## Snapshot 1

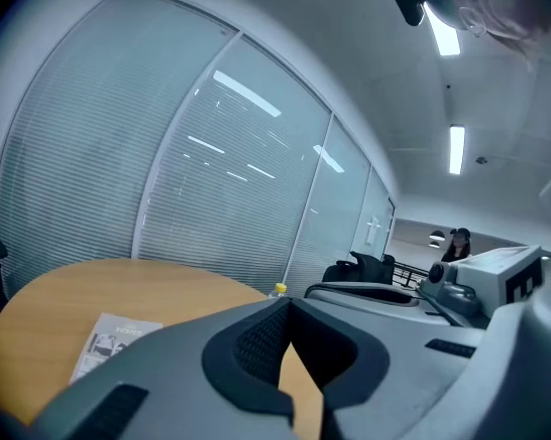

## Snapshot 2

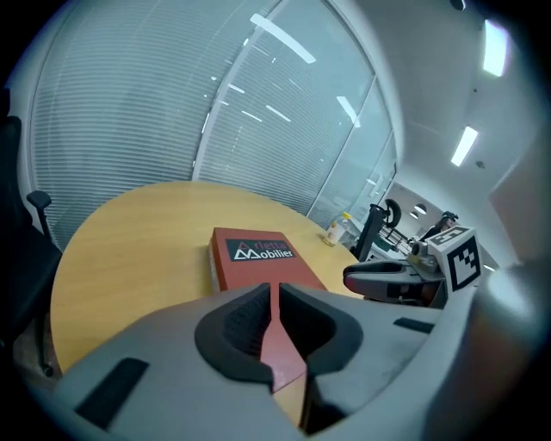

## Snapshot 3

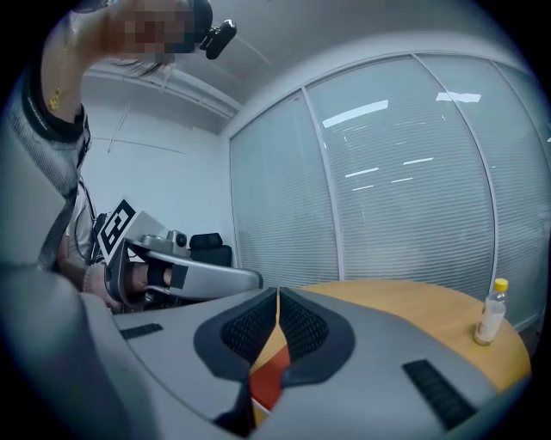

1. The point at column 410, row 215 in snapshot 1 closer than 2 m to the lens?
No.
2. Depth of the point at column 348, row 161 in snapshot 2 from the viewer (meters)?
1.243
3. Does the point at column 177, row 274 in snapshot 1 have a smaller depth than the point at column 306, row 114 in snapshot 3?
Yes.
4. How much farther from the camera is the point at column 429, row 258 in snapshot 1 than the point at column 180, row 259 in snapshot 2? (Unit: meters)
2.992
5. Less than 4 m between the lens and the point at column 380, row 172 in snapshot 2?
Yes.
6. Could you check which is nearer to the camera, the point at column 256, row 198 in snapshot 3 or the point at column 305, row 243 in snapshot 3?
point at column 305, row 243 in snapshot 3
